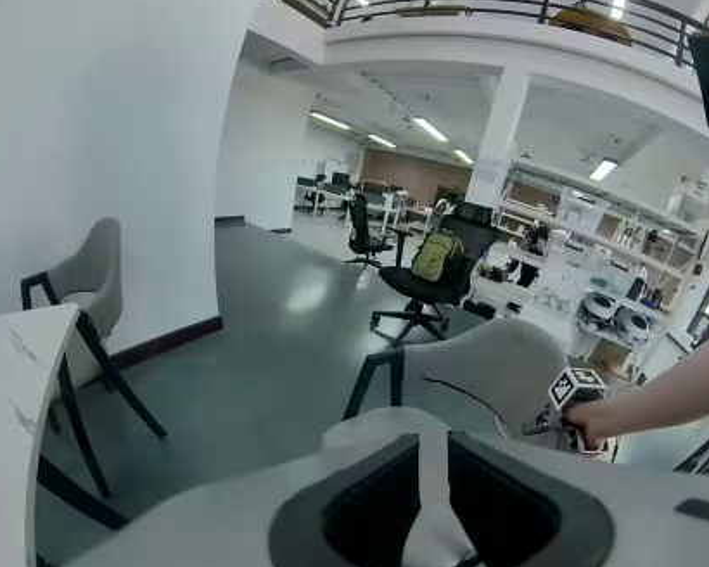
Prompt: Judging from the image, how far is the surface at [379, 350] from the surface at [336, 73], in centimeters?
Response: 391.5 centimeters

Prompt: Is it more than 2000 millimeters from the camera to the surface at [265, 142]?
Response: yes

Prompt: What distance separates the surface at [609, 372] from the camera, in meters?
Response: 1.647 meters

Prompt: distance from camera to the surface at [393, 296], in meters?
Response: 2.670 meters

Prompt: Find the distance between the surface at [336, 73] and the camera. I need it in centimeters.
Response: 339.5 centimeters

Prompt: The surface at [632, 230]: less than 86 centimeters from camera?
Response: no

